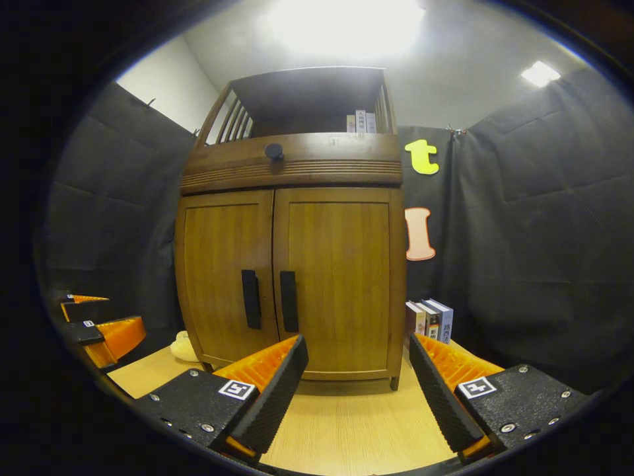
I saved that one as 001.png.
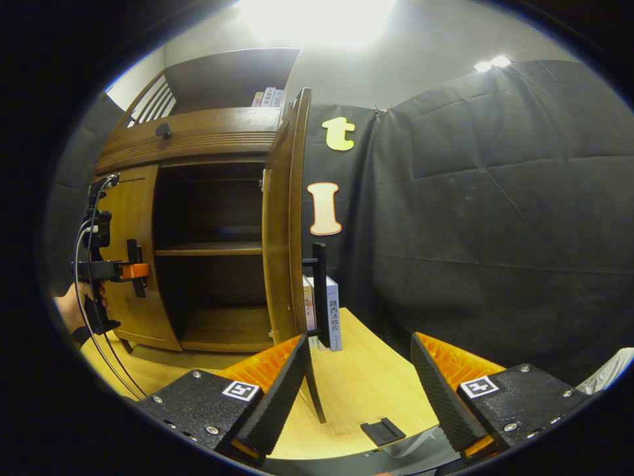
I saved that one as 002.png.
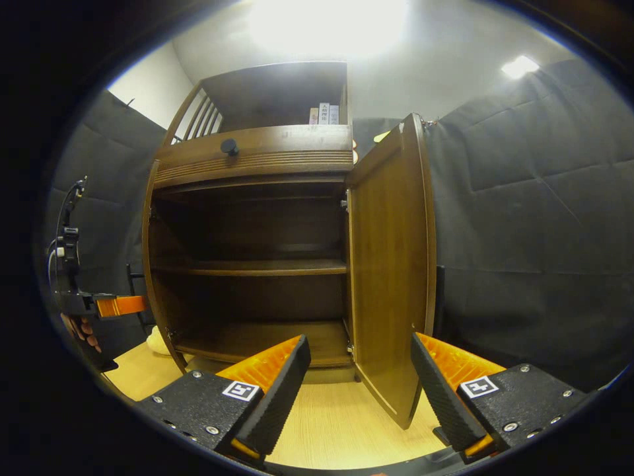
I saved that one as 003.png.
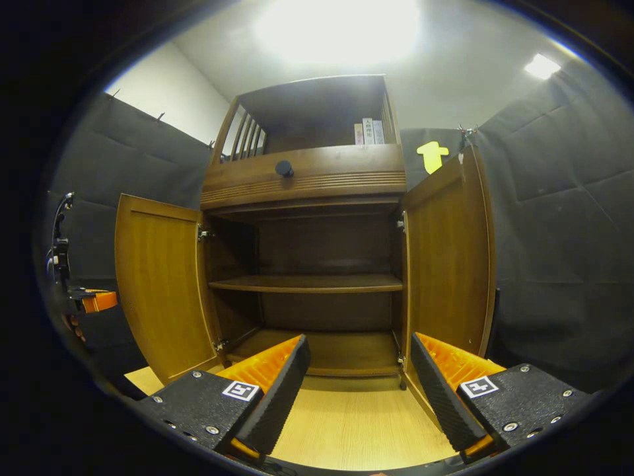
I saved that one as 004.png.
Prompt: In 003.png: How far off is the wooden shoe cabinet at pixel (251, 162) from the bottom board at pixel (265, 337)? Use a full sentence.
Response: The segment joining the bottom board at pixel (265, 337) and the wooden shoe cabinet at pixel (251, 162) has a length of 566 mm.

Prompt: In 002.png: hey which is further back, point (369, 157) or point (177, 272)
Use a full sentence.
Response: Given point (369, 157) and point (177, 272), the farther one from the lens is point (369, 157).

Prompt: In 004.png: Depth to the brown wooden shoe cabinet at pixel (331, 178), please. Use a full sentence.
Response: The brown wooden shoe cabinet at pixel (331, 178) has a depth from the camera of 456 mm.

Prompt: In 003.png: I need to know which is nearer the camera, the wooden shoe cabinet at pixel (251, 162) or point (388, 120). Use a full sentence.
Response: Between the wooden shoe cabinet at pixel (251, 162) and point (388, 120), the one closer to the camera is the wooden shoe cabinet at pixel (251, 162).

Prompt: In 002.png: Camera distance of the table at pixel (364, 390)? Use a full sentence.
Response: The table at pixel (364, 390) lies at roughly 369 mm from the camera.

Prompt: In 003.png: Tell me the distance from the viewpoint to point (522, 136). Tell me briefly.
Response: Point (522, 136) lies at roughly 421 mm from the camera.

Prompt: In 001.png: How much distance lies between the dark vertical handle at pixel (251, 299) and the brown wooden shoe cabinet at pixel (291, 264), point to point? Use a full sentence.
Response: In the real scene, the dark vertical handle at pixel (251, 299) and the brown wooden shoe cabinet at pixel (291, 264) are separated by 123 mm, point to point.

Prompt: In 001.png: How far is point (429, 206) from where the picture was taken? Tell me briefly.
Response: The distance from the camera to point (429, 206) is 1167 mm.

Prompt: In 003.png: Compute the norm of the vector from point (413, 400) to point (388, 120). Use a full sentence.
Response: A straight line from point (413, 400) to point (388, 120) would be 1576 mm long.

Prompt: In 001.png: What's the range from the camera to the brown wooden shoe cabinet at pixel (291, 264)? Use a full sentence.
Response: The image puts the brown wooden shoe cabinet at pixel (291, 264) at a depth of 443 mm.

